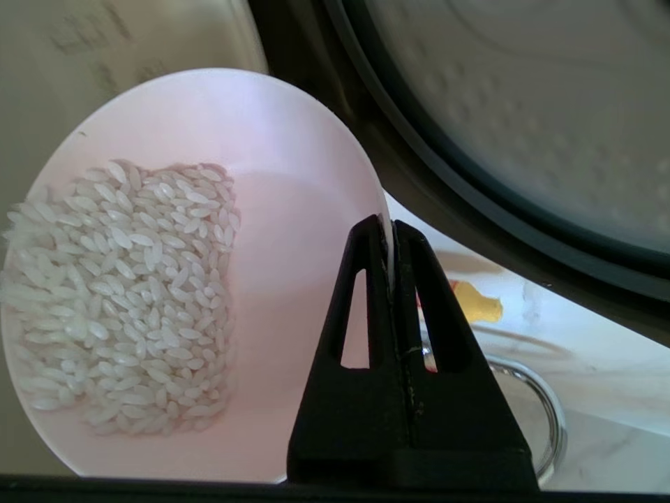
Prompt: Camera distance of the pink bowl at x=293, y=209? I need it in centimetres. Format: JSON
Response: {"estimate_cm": 17.6}

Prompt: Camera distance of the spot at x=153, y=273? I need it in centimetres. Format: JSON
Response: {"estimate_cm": 17.5}

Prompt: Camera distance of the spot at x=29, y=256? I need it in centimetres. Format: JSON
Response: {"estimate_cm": 15.8}

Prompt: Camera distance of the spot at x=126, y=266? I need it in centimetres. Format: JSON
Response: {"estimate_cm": 17.2}

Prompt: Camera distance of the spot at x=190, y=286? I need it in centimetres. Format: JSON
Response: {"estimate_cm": 17.8}

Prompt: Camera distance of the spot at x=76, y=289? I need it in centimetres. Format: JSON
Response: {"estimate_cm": 16.4}

